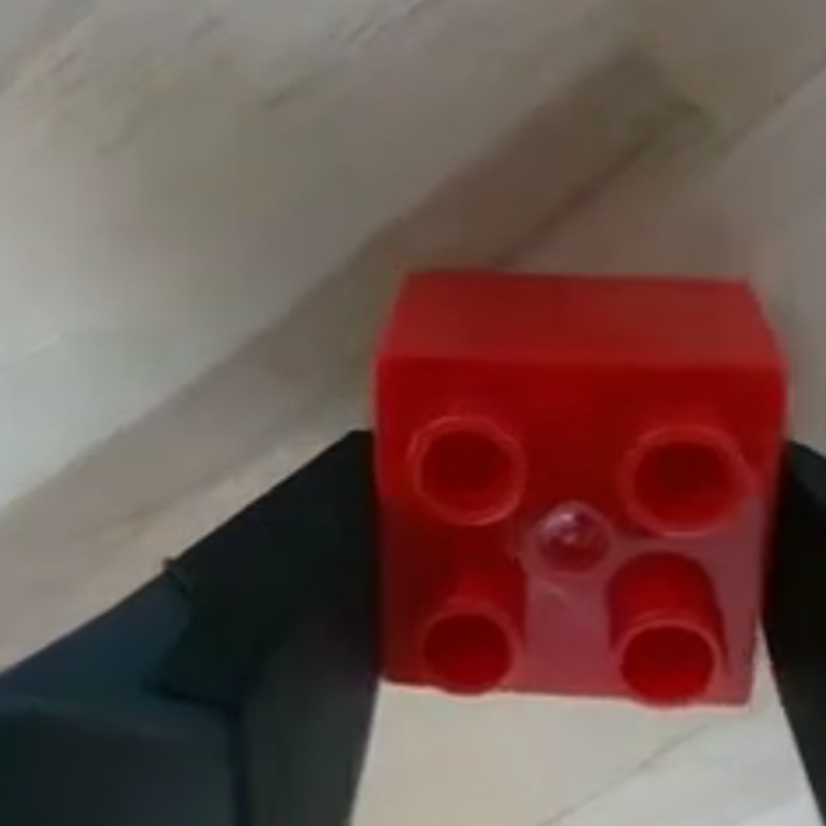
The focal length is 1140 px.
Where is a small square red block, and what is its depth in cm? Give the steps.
Location: (572, 491)
Edge pixels: (571, 695), (584, 279)
Size in pixels = sqrt((584 - 571)^2 + (695 - 279)^2) = 416 px
True size ≈ 3.5 cm
Distance from the camera = focal length * true size / size in pixels = 1140 * 3.5 / 416 = 9.6 cm
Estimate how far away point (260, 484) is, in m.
0.111
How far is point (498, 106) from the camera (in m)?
0.095
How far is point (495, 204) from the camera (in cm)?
9.8
